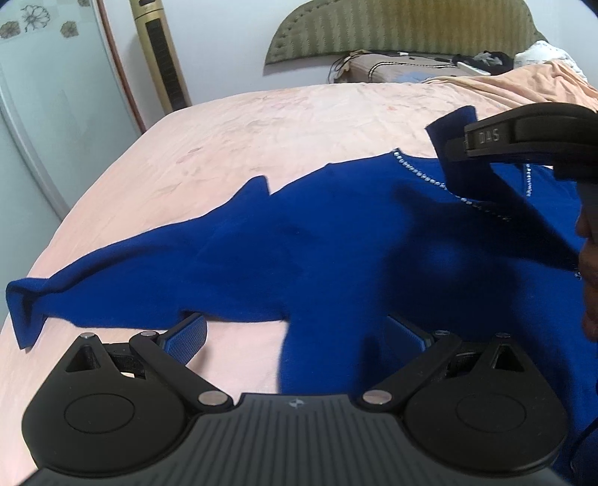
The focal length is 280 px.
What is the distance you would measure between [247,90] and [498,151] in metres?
1.394

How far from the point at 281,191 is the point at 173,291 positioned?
15.0cm

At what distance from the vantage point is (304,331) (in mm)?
178

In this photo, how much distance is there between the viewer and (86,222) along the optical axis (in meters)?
0.330

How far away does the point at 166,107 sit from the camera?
1.015 m

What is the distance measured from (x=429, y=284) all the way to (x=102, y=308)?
28.1 cm

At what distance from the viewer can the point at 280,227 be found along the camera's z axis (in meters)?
0.249

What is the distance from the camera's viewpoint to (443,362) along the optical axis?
2.94 inches

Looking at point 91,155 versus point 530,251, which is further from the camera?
point 91,155

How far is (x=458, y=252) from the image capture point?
20.4 centimetres

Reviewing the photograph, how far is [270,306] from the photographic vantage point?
0.194 metres

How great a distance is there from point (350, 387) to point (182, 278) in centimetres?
14.6

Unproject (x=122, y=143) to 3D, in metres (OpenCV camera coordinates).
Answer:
(-0.818, -0.501, 1.084)

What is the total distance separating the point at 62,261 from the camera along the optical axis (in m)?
0.277

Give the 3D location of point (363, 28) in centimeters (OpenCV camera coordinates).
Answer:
(33.4, -106.4, 101.9)

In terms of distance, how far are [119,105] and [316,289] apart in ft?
4.682

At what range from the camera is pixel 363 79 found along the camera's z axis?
38.12 inches

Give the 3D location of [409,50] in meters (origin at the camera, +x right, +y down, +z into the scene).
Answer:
(0.594, -1.031, 1.101)

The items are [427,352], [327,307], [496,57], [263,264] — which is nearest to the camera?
[427,352]

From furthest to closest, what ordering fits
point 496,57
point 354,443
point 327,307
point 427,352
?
point 496,57, point 327,307, point 427,352, point 354,443

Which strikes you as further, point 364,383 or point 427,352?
point 364,383

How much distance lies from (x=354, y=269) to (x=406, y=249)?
4.8cm
